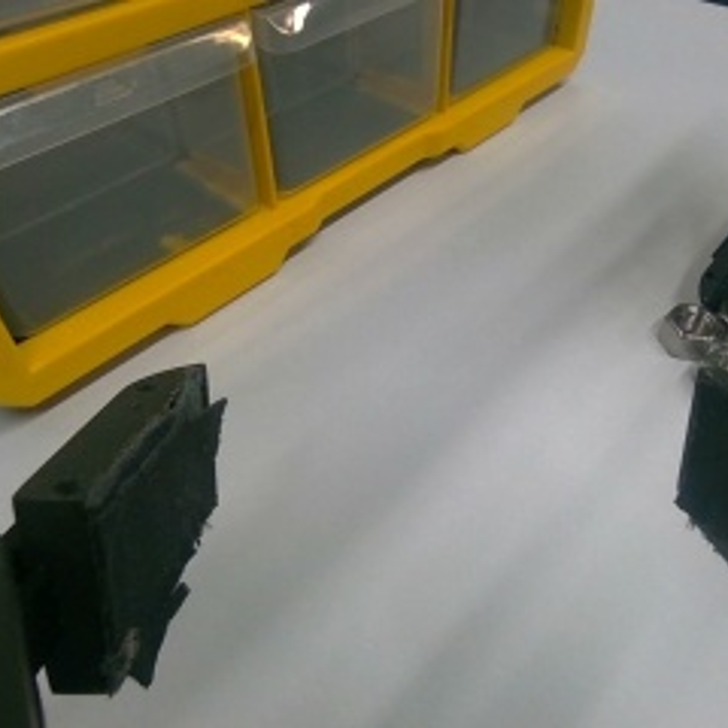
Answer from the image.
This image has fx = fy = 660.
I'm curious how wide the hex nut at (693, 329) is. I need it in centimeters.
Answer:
Close to 2.3 centimeters.
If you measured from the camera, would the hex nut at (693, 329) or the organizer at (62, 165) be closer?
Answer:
The organizer is nearer.
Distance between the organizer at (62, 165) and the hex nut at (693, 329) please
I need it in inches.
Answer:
Roughly 9.4 inches in a straight line.
